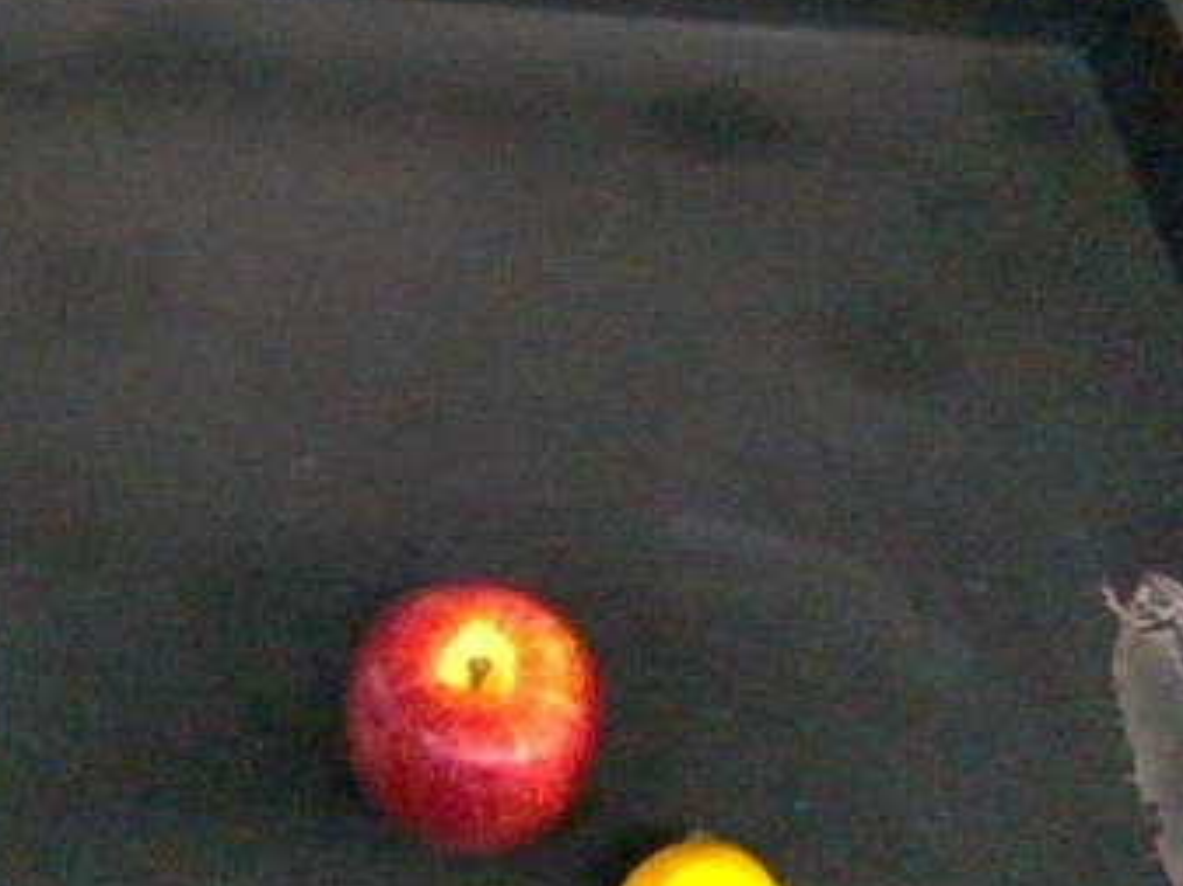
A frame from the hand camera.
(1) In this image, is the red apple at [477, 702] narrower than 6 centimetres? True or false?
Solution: false
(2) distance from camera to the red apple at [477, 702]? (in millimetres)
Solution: 417 millimetres, roughly.
